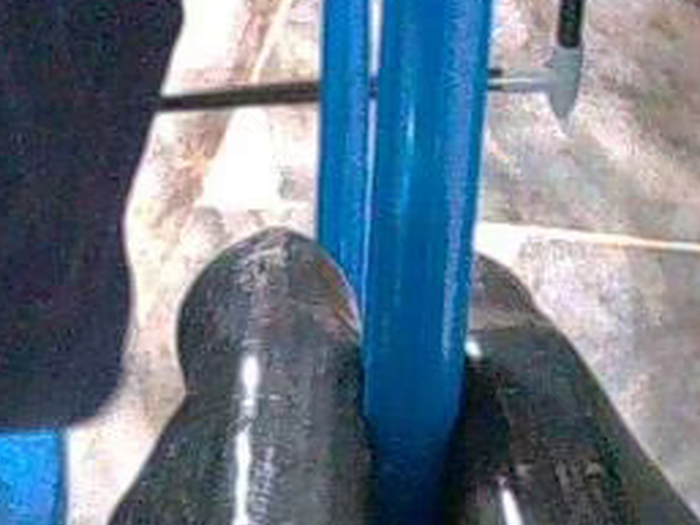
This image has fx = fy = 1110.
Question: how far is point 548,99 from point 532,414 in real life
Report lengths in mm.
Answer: Between point 532,414 and point 548,99, the distance is 830 mm.

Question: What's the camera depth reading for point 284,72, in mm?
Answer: Measured from the camera, point 284,72 is 902 mm away.

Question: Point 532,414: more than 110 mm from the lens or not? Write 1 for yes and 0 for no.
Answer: 0

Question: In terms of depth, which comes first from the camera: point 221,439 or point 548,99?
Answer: Between point 221,439 and point 548,99, the one more in the foreground is point 221,439.

